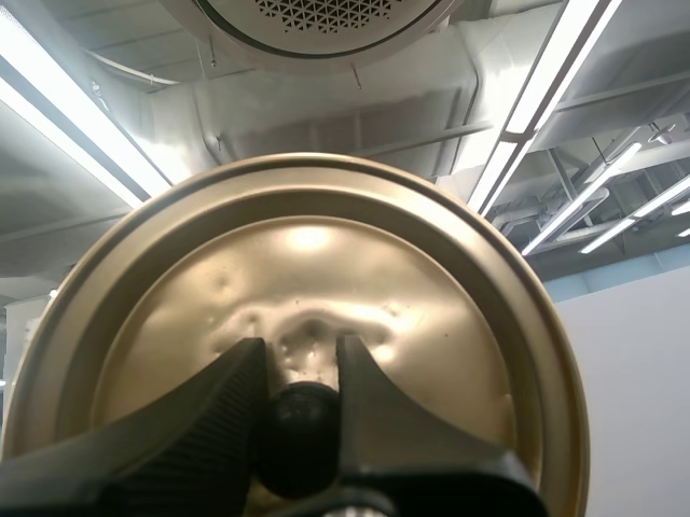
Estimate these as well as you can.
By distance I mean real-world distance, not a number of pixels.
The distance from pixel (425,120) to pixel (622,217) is 3.63 meters.
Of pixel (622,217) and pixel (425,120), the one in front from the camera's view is pixel (425,120).
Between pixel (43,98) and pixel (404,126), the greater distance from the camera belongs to pixel (404,126).
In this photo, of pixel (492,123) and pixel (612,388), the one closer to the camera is pixel (612,388).
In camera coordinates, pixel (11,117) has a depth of 1.66 meters.
